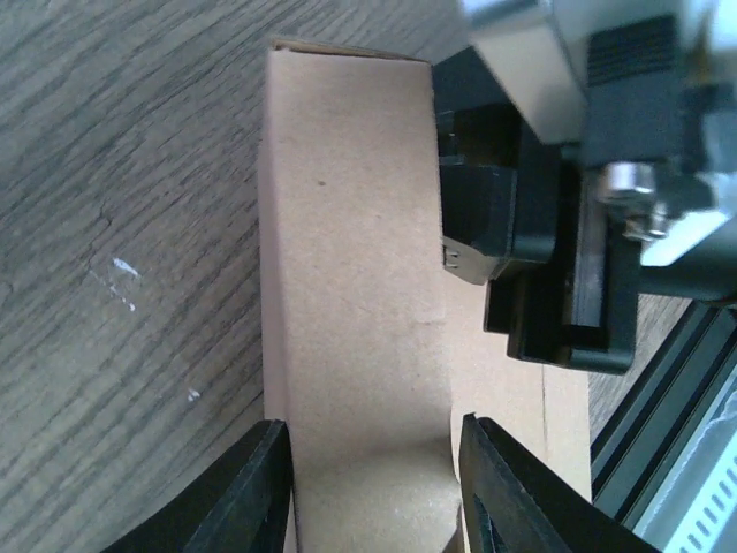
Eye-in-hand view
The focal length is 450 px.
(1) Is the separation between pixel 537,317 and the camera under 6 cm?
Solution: Nope
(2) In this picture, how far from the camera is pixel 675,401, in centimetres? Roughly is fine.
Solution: Approximately 30 cm
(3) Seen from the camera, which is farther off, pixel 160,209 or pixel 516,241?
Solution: Pixel 160,209
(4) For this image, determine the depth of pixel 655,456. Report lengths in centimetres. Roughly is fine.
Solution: Approximately 30 cm
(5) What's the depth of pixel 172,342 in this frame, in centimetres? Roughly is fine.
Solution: Approximately 20 cm
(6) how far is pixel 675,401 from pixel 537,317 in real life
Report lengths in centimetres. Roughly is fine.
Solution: Approximately 26 cm
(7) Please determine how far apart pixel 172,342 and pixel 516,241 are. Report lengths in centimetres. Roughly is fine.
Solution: Approximately 16 cm
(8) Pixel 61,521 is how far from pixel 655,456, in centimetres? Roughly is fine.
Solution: Approximately 34 cm
